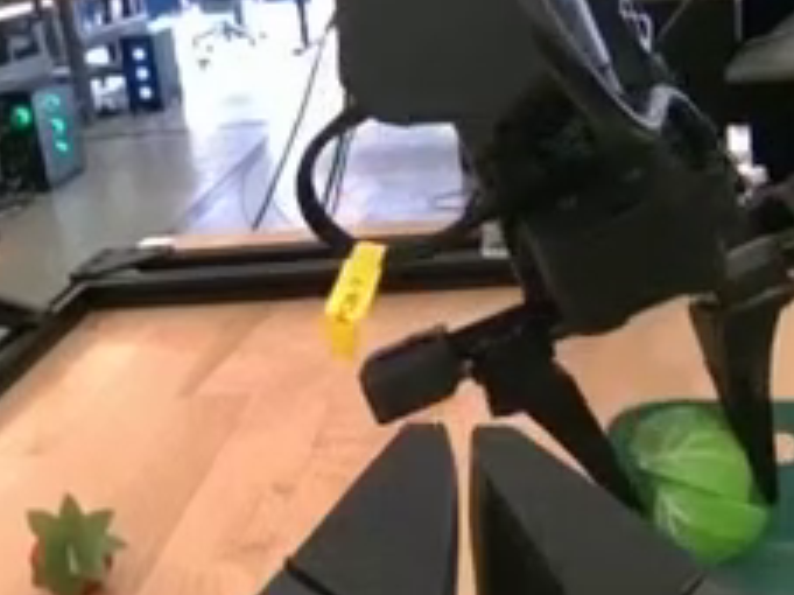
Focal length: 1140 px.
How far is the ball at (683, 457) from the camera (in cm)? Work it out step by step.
True size ≈ 5.6 cm
Edges: (657, 404), (733, 558)
Apparent size = √((733 − 657)² + (558 − 404)²) = 172 px
Distance from the camera = focal length × true size ÷ apparent size = 1140 × 5.6 ÷ 172 = 37.1 cm
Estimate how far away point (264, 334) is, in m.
0.717
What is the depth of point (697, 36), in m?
1.078
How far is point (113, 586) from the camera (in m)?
0.458
